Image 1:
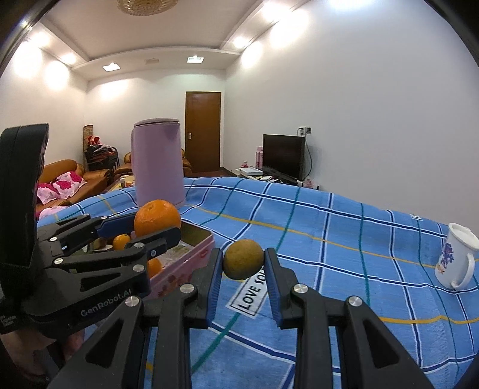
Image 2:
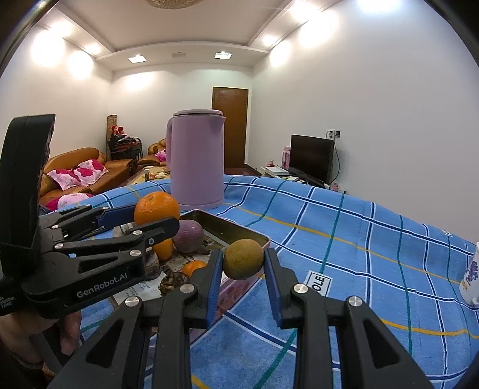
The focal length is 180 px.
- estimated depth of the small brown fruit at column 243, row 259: 0.4 feet
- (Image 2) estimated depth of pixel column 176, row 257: 0.8 feet
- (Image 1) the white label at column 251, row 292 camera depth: 0.7 feet
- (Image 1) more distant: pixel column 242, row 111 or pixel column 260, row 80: Pixel column 242, row 111
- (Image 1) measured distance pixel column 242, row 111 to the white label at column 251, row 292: 11.4 feet
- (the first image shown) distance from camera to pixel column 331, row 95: 4.3 feet
